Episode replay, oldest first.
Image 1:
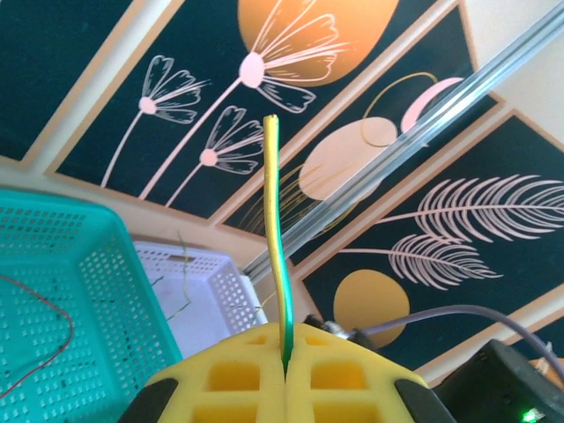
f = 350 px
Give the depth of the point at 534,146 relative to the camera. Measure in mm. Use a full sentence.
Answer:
The point at 534,146 lies at roughly 681 millimeters from the camera.
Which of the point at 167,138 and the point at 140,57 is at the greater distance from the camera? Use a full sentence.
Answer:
Depth comparison of the point at 167,138 and the point at 140,57: the farther is the point at 167,138.
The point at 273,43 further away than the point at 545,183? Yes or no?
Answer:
No.
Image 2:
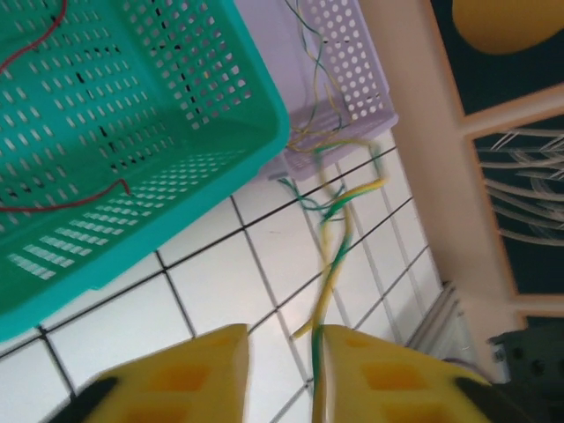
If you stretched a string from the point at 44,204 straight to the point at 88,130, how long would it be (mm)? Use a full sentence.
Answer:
Measured in 3D, the distance from the point at 44,204 to the point at 88,130 is 69 millimeters.
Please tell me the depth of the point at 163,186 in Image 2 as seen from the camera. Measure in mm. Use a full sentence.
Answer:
The distance from the camera to the point at 163,186 in Image 2 is 267 millimeters.
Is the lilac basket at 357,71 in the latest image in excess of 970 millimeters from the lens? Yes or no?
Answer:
No.
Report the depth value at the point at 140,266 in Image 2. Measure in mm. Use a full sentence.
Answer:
Along the camera's viewing axis, the point at 140,266 in Image 2 is 299 millimeters out.
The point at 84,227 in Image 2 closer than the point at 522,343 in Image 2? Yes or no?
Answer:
No.
